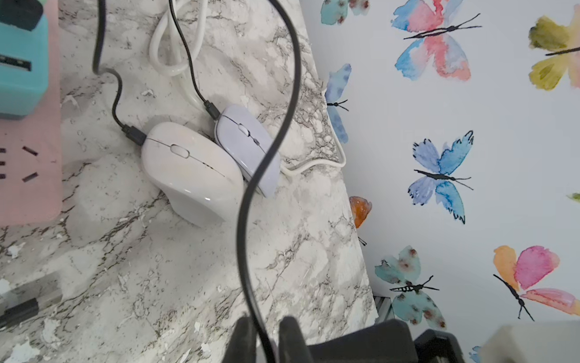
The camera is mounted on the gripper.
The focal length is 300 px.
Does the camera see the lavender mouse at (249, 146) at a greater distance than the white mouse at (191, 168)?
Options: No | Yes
Yes

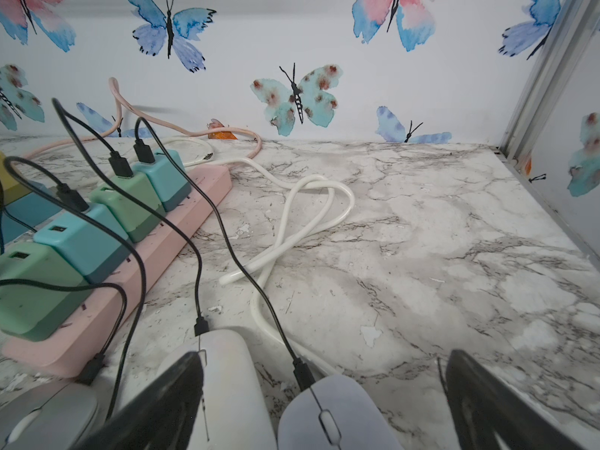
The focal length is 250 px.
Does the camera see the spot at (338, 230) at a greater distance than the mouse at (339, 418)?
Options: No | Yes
Yes

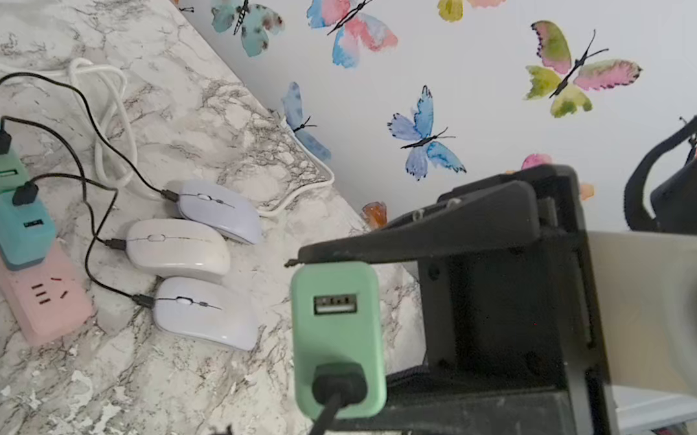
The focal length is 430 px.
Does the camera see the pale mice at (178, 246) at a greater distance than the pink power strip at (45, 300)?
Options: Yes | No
Yes

